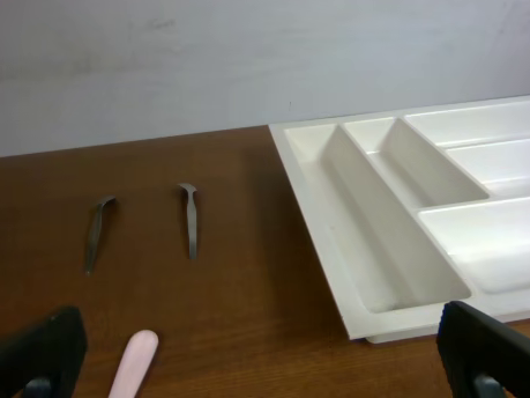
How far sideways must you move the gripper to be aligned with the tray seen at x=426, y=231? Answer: The side offset from the fingertips to the tray seen at x=426, y=231 works out to 13.1 cm to the right.
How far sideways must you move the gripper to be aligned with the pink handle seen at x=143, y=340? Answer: The side offset from the fingertips to the pink handle seen at x=143, y=340 works out to 9.0 cm to the left.
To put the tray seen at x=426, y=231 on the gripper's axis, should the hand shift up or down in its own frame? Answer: In the gripper's own frame, the vertical direction toward the tray seen at x=426, y=231 is down.
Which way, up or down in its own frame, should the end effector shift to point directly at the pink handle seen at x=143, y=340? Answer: In the gripper's own frame, the vertical direction toward the pink handle seen at x=143, y=340 is down.
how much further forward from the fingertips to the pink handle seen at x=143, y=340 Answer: Along the gripper's pointing direction, the pink handle seen at x=143, y=340 lies ahead of the fingertips by 13.0 cm.
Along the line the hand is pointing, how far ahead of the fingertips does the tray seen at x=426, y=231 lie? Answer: The axial distance from the jaws to the tray seen at x=426, y=231 is 18.7 cm.
